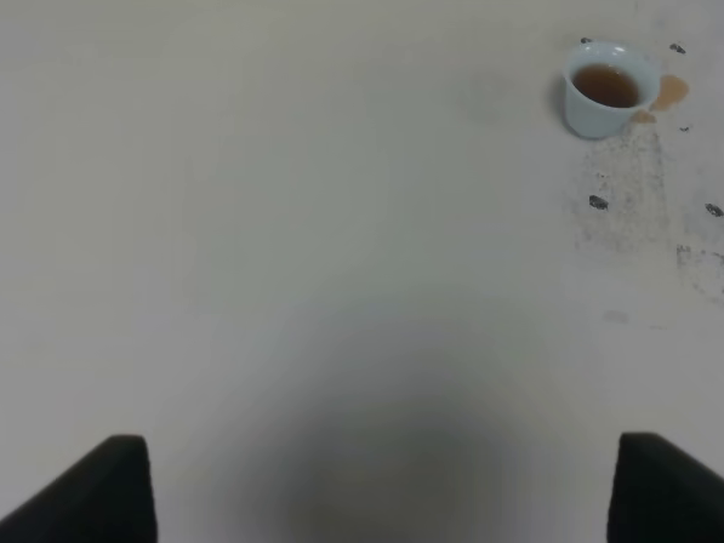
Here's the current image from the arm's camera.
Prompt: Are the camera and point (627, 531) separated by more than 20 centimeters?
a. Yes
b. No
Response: b

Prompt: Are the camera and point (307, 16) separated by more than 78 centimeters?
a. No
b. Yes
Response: a

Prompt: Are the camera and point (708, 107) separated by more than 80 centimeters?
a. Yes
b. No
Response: b

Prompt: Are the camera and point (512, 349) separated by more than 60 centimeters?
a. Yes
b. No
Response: b

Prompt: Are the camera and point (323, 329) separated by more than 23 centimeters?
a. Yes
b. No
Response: a

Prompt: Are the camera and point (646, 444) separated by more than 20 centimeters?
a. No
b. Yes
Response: a

